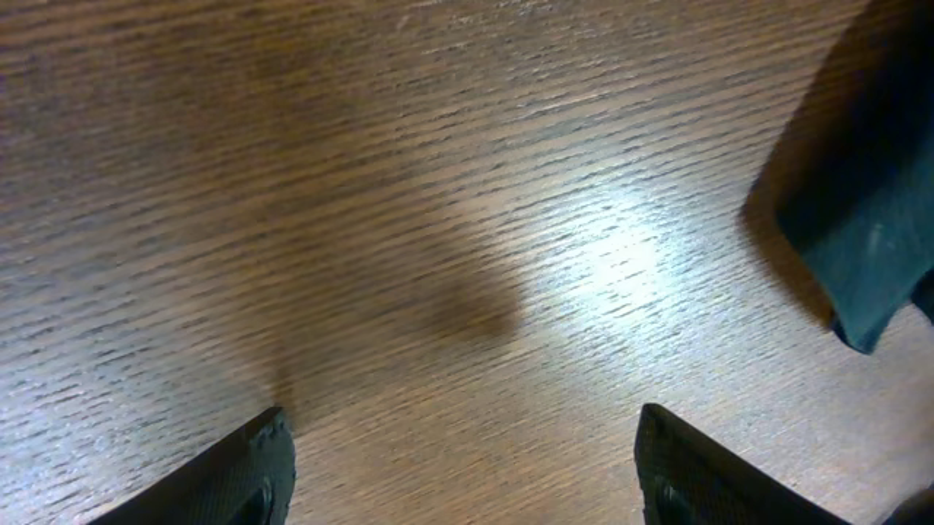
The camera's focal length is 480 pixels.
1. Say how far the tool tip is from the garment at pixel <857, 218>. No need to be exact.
Estimated at 11 cm.
